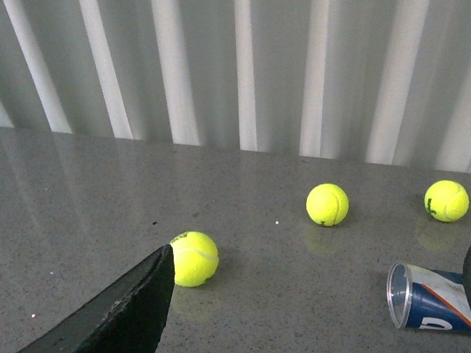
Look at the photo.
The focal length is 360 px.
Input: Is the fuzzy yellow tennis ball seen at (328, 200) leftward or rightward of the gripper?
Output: right
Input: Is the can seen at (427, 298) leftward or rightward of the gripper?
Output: right
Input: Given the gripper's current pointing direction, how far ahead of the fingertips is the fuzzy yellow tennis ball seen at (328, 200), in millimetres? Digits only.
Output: 376
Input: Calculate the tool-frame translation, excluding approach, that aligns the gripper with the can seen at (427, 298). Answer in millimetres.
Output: right by 145 / down by 222
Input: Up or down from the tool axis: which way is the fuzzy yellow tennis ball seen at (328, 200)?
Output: down
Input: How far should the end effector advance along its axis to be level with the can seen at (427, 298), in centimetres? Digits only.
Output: 19
